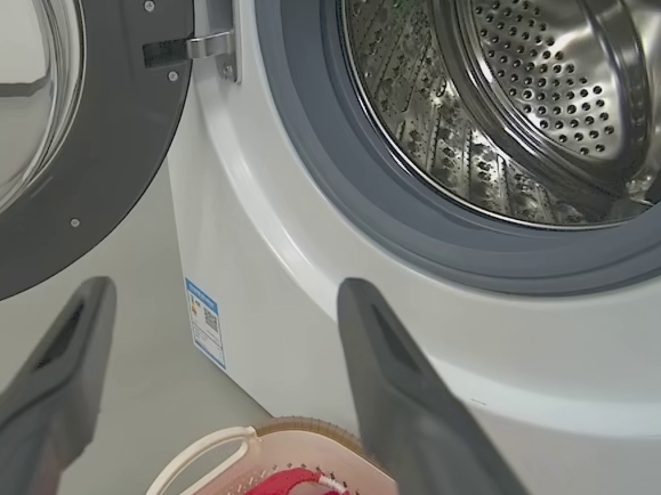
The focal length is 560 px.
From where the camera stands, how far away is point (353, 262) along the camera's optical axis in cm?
43.5

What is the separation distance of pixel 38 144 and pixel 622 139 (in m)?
0.510

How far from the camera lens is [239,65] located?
16.71 inches

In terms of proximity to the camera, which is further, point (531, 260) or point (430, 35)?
point (430, 35)

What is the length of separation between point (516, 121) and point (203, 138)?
1.063 ft

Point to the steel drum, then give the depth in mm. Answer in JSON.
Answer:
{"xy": [563, 9], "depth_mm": 539}

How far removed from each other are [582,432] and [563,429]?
0.010 meters

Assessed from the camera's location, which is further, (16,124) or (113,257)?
(113,257)

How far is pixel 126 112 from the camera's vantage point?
392mm

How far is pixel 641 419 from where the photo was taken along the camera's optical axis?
0.318 metres

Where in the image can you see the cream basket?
(186, 488)

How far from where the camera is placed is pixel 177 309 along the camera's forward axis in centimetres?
75.5

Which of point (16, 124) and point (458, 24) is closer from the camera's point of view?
point (16, 124)

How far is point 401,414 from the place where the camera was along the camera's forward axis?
0.077 m

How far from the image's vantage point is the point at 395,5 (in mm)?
554

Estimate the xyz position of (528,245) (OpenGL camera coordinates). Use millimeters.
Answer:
(107, 2, -339)

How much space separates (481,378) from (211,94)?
0.291m

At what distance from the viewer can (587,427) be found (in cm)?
33.6

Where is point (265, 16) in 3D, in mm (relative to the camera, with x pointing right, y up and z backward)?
(-45, 165, -387)
